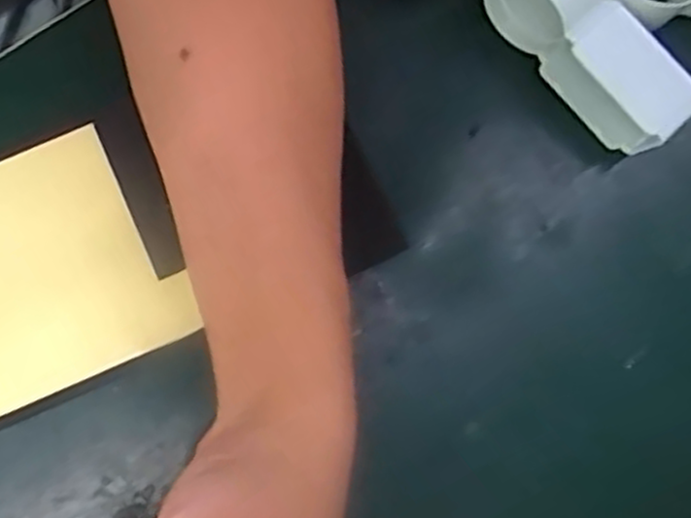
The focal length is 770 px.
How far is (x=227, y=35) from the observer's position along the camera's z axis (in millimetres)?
263

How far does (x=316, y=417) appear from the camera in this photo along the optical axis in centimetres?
25.0

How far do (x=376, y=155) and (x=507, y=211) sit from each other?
6.0 centimetres

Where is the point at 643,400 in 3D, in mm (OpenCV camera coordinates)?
(115, 56, 347)

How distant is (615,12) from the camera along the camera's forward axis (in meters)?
0.338

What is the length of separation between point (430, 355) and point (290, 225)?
0.327 feet

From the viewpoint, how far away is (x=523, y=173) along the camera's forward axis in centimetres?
35.2

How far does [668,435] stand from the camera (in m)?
0.347

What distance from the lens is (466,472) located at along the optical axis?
0.333m

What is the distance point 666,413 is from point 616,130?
0.117 m

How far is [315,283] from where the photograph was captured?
0.260 meters

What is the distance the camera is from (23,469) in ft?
0.976

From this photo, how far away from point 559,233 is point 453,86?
8.0 centimetres

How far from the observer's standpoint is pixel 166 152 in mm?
281

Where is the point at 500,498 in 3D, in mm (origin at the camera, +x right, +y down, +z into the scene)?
(58, 95, 334)

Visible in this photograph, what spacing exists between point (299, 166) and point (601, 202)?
0.150 metres

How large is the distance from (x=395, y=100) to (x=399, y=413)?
13.6 cm

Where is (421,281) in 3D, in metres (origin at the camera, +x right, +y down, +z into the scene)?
(0.028, 0.008, 0.333)
